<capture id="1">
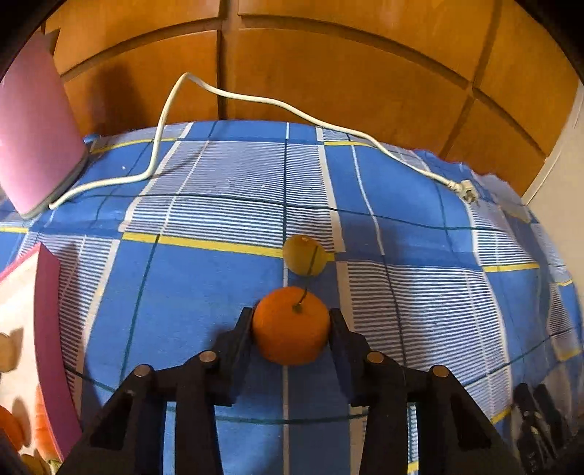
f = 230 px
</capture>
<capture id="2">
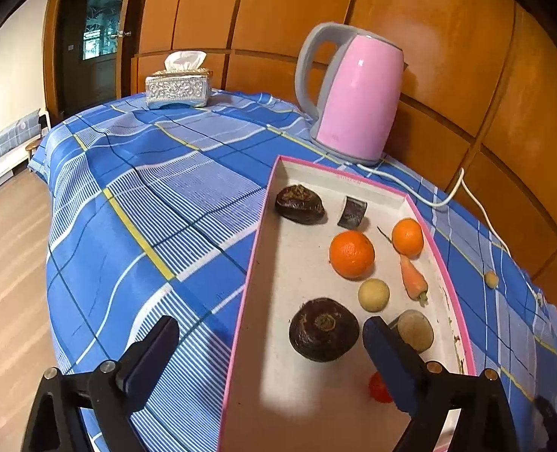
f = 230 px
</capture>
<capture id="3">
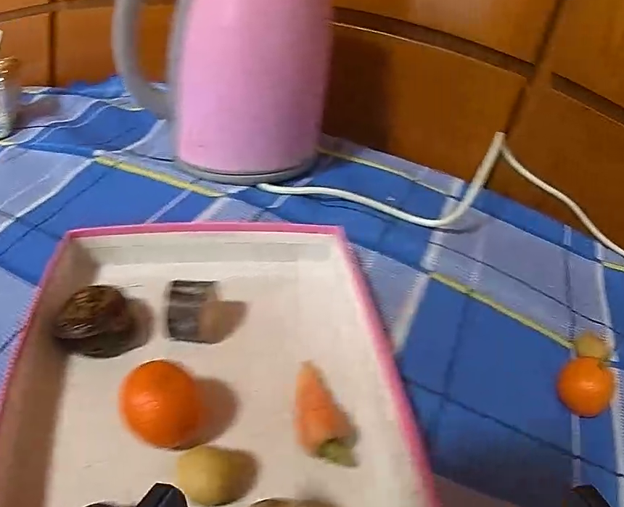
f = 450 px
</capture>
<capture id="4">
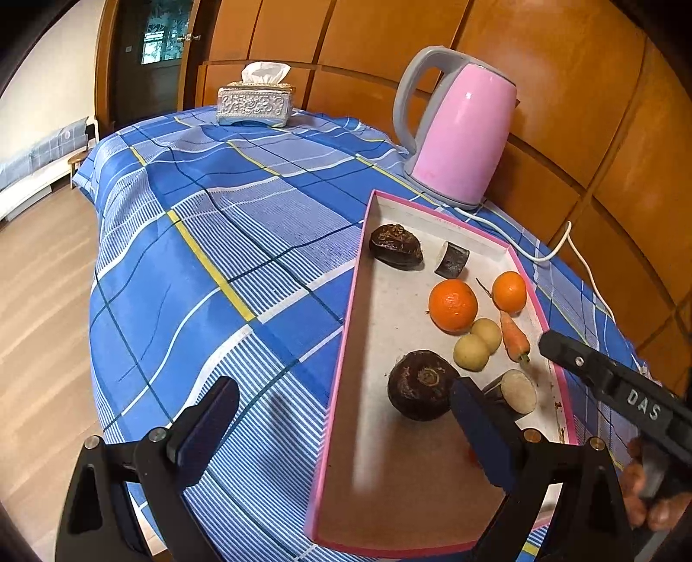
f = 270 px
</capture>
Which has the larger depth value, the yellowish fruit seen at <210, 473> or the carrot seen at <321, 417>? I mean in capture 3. the carrot
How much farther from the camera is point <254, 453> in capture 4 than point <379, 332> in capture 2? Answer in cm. 3.5 cm
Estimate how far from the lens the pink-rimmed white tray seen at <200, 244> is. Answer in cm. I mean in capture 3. about 29.2 cm
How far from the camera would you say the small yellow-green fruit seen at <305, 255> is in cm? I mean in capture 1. about 13.7 cm
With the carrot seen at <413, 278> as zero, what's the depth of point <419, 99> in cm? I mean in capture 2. about 21.3 cm
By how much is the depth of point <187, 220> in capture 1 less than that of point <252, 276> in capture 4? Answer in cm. 3.1 cm
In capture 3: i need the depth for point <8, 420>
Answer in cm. about 16.2 cm
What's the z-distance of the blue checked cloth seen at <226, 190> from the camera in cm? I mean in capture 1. about 18.2 cm
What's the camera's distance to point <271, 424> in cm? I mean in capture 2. about 9.6 cm
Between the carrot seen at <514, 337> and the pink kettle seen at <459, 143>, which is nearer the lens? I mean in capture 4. the carrot
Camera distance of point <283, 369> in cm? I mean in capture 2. about 12.4 cm
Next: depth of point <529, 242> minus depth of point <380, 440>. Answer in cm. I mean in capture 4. about 26.3 cm
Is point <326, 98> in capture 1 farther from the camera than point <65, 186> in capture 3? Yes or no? no
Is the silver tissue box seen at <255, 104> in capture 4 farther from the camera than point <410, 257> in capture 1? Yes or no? yes
